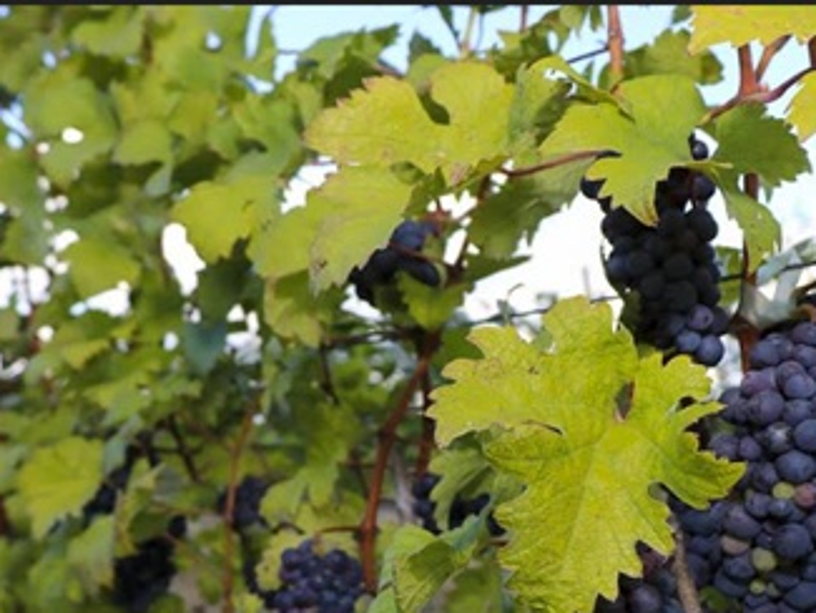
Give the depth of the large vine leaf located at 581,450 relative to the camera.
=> 94.4 cm.
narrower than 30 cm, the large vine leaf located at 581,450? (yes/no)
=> Yes.
